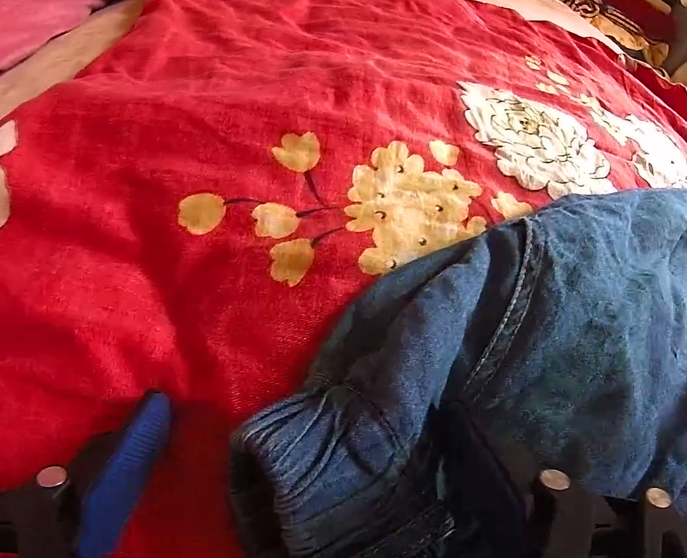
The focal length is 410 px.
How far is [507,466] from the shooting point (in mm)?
77

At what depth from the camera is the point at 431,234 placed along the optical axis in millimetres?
152

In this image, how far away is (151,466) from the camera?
0.287 feet

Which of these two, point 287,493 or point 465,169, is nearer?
point 287,493

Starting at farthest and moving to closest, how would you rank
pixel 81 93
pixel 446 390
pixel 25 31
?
pixel 25 31
pixel 81 93
pixel 446 390

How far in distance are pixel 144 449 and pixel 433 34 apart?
0.369 metres

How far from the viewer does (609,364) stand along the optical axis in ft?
0.354

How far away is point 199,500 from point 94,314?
2.69 inches

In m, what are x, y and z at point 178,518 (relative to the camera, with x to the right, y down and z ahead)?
(-0.040, 0.061, 0.083)

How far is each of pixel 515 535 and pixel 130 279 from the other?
0.441 feet

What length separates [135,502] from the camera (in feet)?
0.251

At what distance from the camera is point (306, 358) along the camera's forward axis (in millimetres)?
119

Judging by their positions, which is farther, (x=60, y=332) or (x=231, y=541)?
(x=60, y=332)

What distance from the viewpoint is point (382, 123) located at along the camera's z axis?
173mm

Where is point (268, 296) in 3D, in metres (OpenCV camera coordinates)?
(-0.024, 0.006, 0.129)

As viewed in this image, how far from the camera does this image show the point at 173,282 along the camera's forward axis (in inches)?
5.05

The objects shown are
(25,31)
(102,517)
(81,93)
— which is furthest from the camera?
(25,31)

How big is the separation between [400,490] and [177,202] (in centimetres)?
12.1

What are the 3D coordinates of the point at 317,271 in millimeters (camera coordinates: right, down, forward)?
(-9, -3, 136)

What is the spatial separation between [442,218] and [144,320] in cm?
11.6

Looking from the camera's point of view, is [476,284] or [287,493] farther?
[476,284]

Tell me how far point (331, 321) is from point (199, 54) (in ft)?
0.661

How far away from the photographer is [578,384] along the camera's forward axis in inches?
4.05
